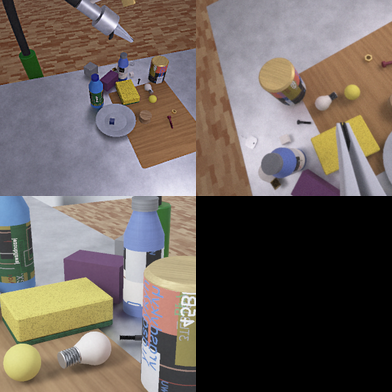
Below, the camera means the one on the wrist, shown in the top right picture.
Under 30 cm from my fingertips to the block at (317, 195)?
Yes.

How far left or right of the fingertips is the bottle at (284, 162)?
6.1 cm left.

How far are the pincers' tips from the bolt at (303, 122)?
28.8 cm.

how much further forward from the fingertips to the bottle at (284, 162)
9.1 cm.

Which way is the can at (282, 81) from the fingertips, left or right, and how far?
7.0 cm left.

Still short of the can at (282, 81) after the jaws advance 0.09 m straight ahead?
Yes.

